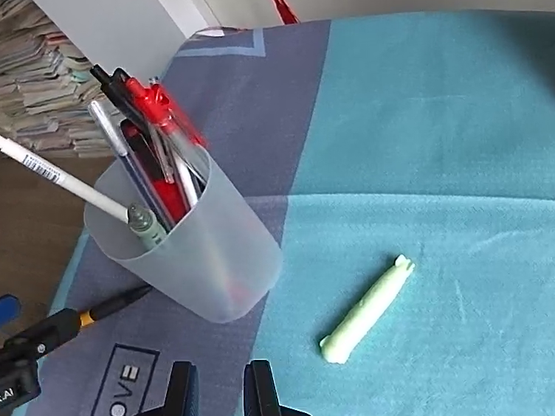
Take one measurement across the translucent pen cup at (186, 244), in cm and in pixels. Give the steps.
Physical size ≈ 6.4 cm
Endpoints: (142, 278), (244, 201)
Size in pixels = √((244 − 142)² + (278 − 201)²) = 128 px
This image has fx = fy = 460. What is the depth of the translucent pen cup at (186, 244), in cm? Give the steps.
Depth = focal length × physical size / size in pixels = 460 × 6.4 / 128 = 23.0 cm
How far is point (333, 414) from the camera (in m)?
0.220
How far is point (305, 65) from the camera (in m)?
0.345
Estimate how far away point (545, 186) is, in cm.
21.0
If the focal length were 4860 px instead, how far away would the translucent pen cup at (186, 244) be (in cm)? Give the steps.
Depth = focal length × physical size / size in pixels = 4860 × 6.4 / 128 = 243.0 cm
